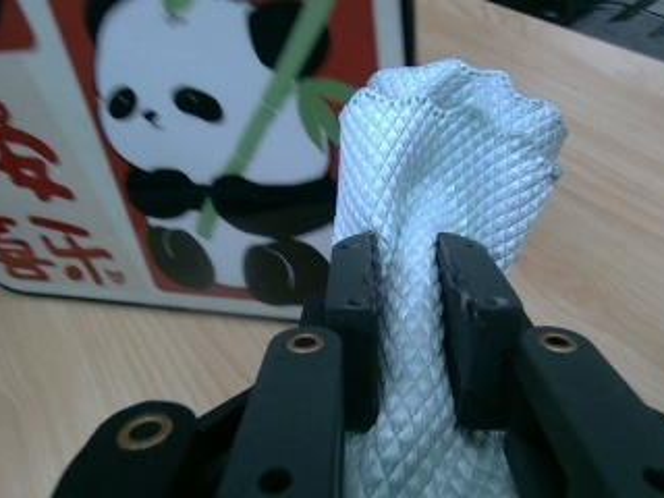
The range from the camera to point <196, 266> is 25 cm.
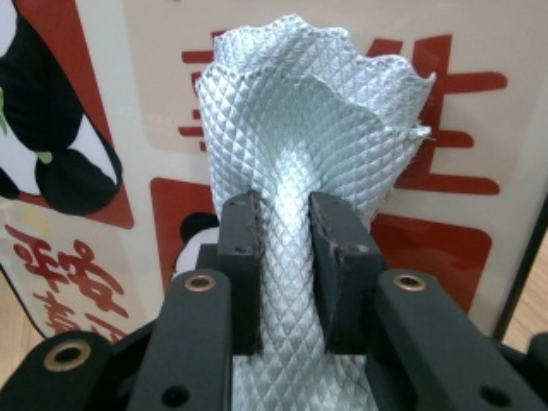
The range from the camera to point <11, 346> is 31 cm.
